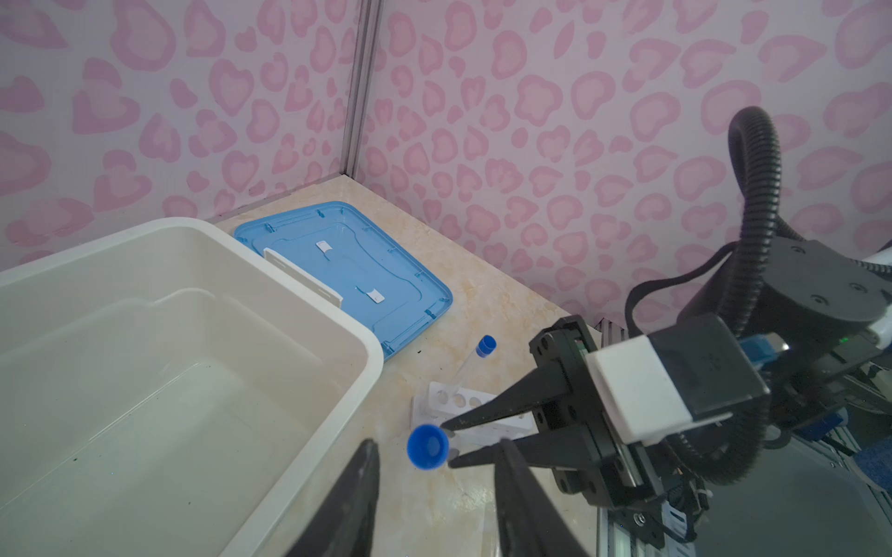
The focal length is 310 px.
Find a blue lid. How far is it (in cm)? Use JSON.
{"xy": [395, 296], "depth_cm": 53.9}
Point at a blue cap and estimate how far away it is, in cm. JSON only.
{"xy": [429, 442], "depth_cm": 13.3}
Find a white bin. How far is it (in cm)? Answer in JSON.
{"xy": [187, 378], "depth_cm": 34.9}
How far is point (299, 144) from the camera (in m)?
0.662
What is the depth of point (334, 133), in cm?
74.2
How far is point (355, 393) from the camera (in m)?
0.222
